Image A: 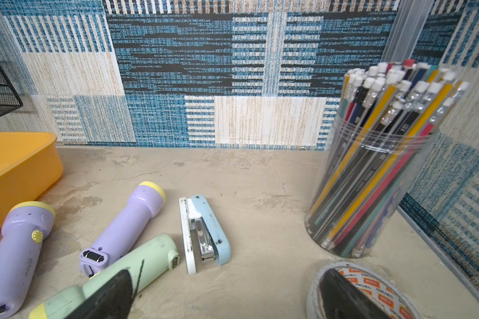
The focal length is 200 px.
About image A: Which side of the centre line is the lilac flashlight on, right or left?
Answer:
left
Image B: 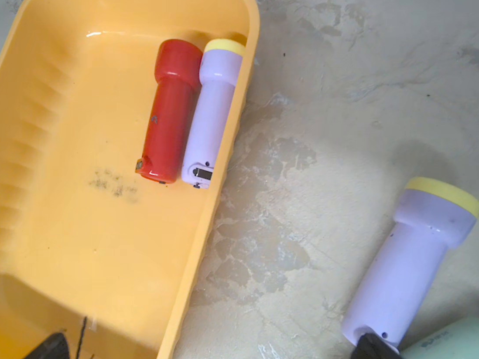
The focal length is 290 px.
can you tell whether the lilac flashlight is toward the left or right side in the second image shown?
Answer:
right
